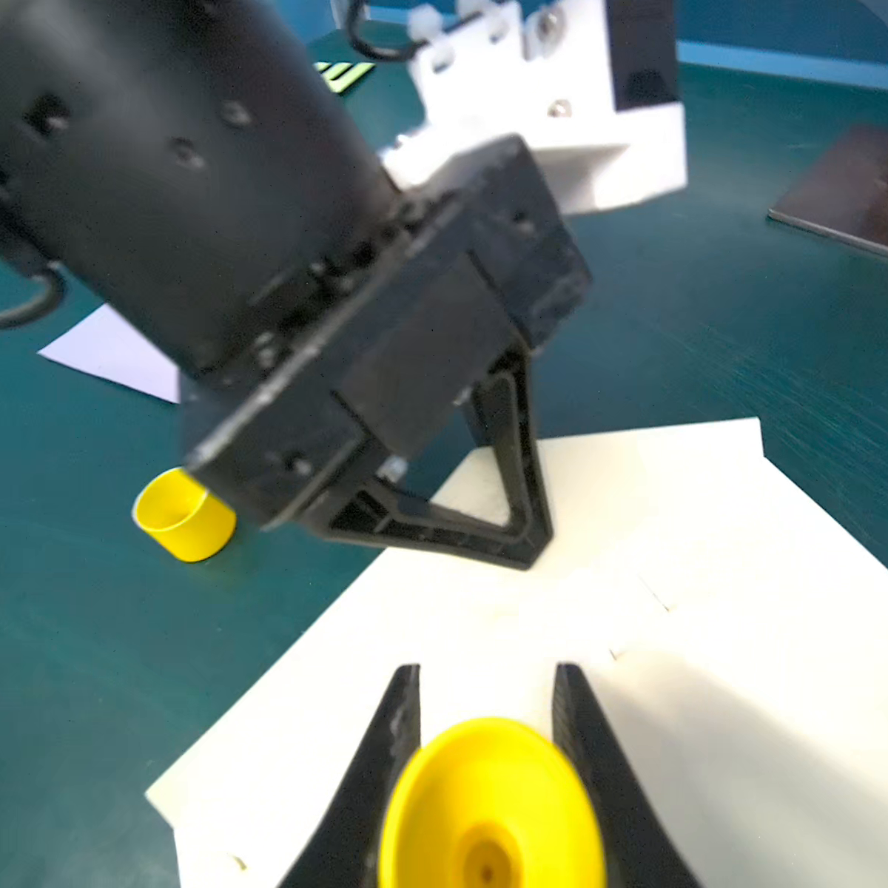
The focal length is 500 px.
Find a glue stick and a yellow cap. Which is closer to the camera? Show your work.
Glue stick: at (490, 800), depth ~ 7.1 cm
Yellow cap: at (184, 514), depth ~ 20.3 cm
Compare the depths: 7.1 < 20.3
Closer to the camera: glue stick
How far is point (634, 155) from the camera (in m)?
0.12
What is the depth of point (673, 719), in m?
0.15
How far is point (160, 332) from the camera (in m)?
0.10
